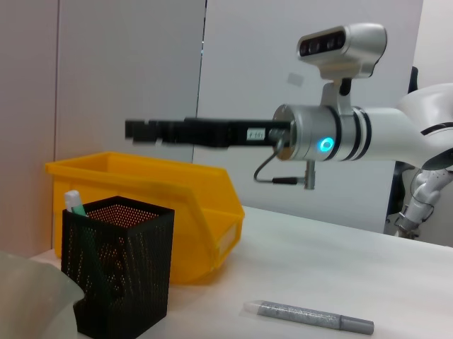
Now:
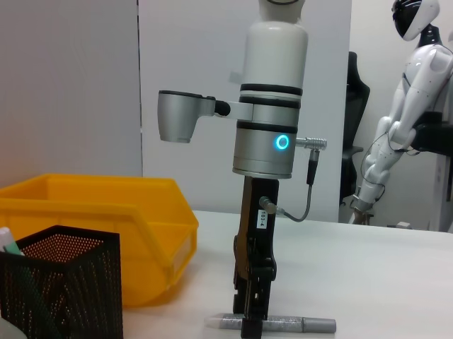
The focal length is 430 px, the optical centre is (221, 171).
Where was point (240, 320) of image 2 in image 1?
[278, 309]
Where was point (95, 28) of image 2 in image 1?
[166, 19]
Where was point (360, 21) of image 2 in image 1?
[426, 36]
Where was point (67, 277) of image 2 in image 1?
[126, 242]
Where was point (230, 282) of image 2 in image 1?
[269, 274]
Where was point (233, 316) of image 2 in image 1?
[271, 304]
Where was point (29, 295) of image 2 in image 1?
[89, 254]
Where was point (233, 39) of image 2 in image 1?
[296, 41]
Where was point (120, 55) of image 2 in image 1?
[185, 47]
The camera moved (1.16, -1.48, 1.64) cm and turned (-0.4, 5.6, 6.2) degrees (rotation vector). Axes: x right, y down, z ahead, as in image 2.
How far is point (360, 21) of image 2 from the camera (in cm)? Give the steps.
Match in image 1: (426, 36)
Lens distortion: small
With the camera's turn undone = (426, 36) rotated by (0.4, -5.6, -6.2) degrees = (362, 20)
Shift in x = 362 - 360 = 2 px, too small to triangulate
Depth by eye ≈ 255.9 cm
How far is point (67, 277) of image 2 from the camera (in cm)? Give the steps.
Match in image 1: (126, 242)
Lens distortion: small
With the camera's turn undone = (126, 242) rotated by (0.4, -5.6, -6.2) degrees = (89, 253)
Shift in y = 253 - 277 = -24 px
Pixels from centre = 253 - 171 = 82 px
Depth = (focal length * move down - pixels from centre * move ahead) / shift = (430 * (-1.48) - 82 * 1.64) / (-24) = (-636.4 - 134.48) / (-24) = -770.88 / (-24) = 32.1 cm
